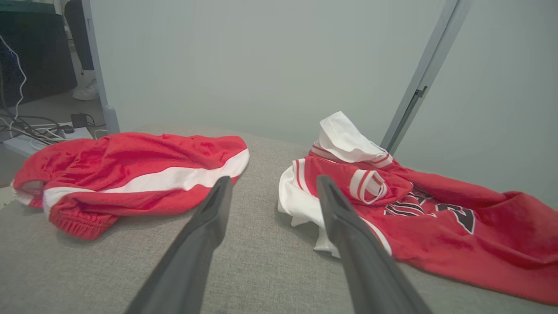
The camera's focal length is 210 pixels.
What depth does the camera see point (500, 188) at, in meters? 0.726 meters
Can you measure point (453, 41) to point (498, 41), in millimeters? 120 millimeters
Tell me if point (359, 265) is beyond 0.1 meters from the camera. no
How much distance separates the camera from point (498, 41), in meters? 0.528 meters
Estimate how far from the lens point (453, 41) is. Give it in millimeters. 543 millimeters
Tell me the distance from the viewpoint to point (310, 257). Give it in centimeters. 20.2 centimeters
